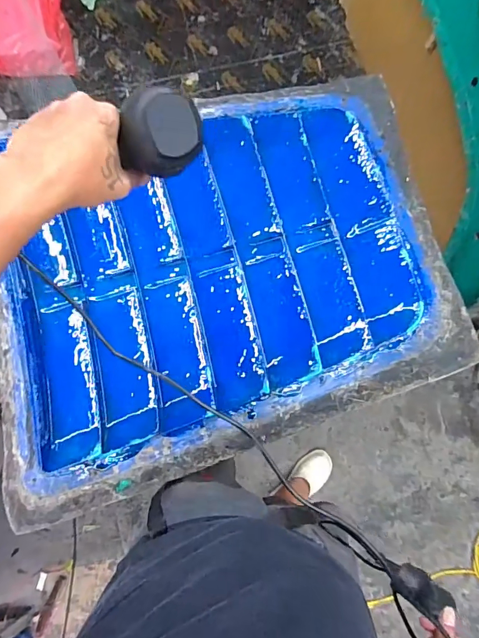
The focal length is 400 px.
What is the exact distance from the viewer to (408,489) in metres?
1.401

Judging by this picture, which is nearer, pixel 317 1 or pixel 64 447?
pixel 64 447

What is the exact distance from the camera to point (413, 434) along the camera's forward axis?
56.67 inches

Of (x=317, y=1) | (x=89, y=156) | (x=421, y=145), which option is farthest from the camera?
(x=317, y=1)

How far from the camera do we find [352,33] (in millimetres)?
1743

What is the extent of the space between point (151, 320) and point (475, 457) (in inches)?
52.16

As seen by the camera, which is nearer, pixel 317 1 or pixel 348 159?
pixel 348 159

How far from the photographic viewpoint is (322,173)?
759mm

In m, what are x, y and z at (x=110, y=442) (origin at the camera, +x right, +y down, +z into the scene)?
(-0.202, 0.195, 0.623)

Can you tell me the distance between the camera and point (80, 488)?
1.993ft

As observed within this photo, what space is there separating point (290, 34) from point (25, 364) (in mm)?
1752

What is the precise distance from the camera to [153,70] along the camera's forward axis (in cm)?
167.3

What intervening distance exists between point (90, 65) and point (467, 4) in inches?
52.38

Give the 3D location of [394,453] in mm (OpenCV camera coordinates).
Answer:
(551, 482, 1422)

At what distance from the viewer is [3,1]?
62.16 inches

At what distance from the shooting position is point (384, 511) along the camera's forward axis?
4.529ft

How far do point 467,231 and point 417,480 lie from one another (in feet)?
2.801

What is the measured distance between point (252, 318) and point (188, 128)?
39.7 cm

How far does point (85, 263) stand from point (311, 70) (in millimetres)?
1456

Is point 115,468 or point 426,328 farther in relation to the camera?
point 426,328

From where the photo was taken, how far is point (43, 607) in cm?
126.3

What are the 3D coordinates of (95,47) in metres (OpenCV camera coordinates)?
(-0.580, -1.090, 1.666)

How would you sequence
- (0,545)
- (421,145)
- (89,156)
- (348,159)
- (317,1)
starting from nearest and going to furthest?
(89,156), (348,159), (0,545), (421,145), (317,1)
